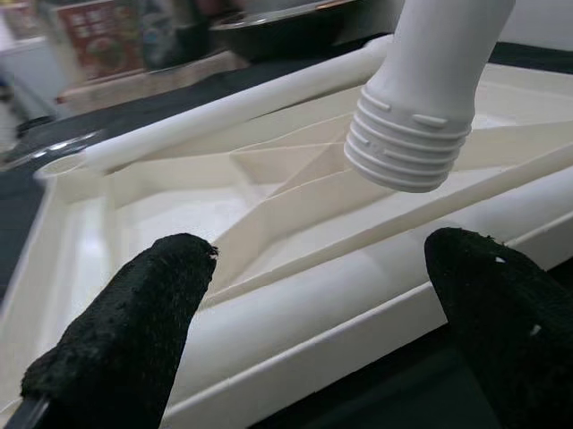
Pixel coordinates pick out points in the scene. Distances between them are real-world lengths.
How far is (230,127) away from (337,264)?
0.856 feet

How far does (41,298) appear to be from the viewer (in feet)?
0.647

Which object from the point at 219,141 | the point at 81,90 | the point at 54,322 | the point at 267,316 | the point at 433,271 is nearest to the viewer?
the point at 433,271

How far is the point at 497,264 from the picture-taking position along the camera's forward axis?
0.242 ft

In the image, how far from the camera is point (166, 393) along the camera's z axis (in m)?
0.073

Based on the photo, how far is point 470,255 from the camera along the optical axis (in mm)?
81

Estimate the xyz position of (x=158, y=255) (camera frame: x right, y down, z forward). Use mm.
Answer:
(-29, 9, 81)

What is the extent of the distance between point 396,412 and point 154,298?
0.367 feet

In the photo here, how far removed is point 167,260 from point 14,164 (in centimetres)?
54.2

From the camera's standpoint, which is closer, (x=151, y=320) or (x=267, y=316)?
(x=151, y=320)

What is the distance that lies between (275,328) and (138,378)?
7.7 centimetres

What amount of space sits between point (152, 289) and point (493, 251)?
7.1cm

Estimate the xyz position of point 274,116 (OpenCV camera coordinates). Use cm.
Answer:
(-1.7, -10.3, 39.0)

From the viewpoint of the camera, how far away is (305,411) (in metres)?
0.143

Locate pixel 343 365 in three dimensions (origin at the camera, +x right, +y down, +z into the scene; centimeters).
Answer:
(2.2, 6.3, 14.9)

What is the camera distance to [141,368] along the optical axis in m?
0.063

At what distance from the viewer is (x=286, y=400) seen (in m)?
0.144

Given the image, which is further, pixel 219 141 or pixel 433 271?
pixel 219 141

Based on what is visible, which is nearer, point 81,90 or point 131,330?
point 131,330

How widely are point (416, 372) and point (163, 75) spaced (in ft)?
3.202

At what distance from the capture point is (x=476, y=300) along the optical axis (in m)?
0.077

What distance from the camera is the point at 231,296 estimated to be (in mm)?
156

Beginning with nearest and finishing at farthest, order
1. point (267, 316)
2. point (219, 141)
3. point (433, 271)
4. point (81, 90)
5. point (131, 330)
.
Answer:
1. point (131, 330)
2. point (433, 271)
3. point (267, 316)
4. point (219, 141)
5. point (81, 90)
